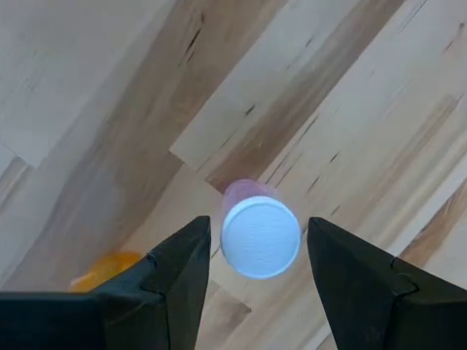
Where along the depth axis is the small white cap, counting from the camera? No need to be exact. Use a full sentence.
The small white cap has a depth from the camera of 10 cm.

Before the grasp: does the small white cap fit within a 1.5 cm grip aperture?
No.

